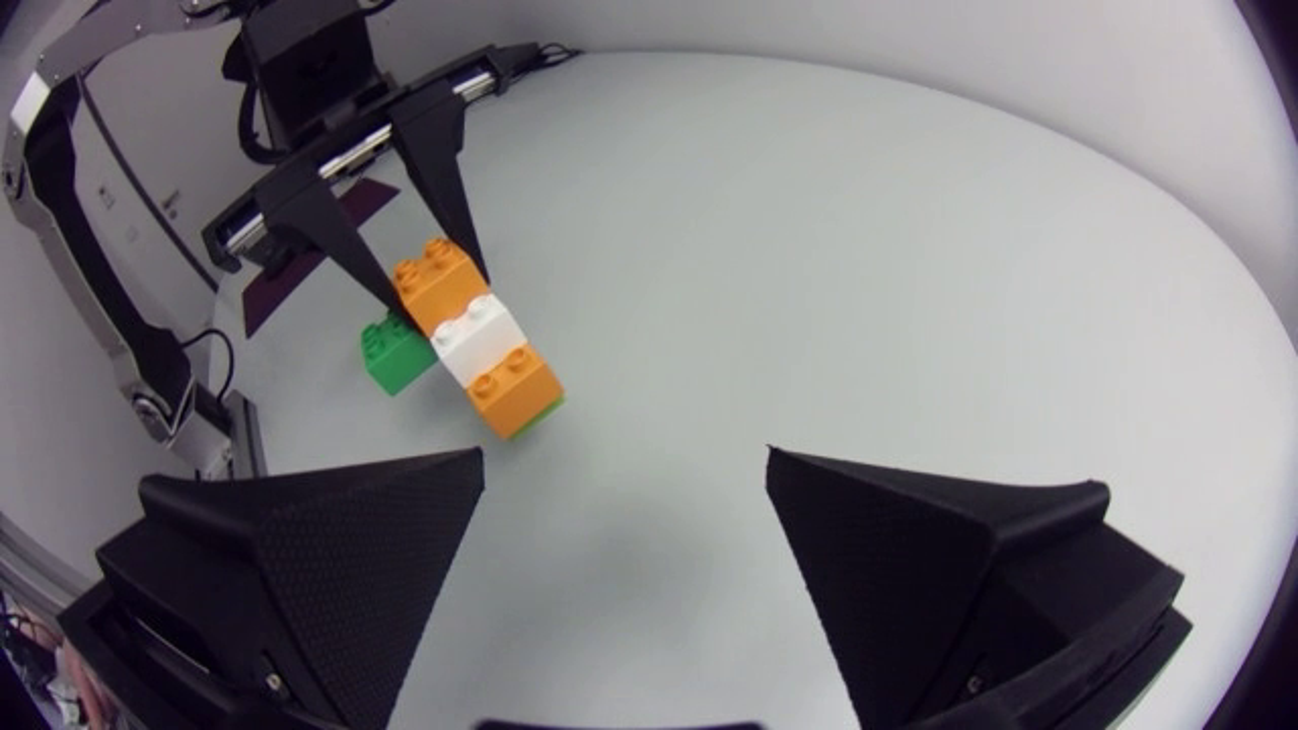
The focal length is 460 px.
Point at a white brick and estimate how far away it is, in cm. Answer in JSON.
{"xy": [475, 337], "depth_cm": 16.4}
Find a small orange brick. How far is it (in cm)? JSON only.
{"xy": [516, 388], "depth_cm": 16.6}
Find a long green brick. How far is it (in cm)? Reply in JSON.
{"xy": [398, 353], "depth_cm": 17.8}
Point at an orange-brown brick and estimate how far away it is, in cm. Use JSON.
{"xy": [439, 282], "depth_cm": 16.3}
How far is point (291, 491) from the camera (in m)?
0.050
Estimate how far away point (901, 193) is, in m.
0.343
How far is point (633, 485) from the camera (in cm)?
25.2
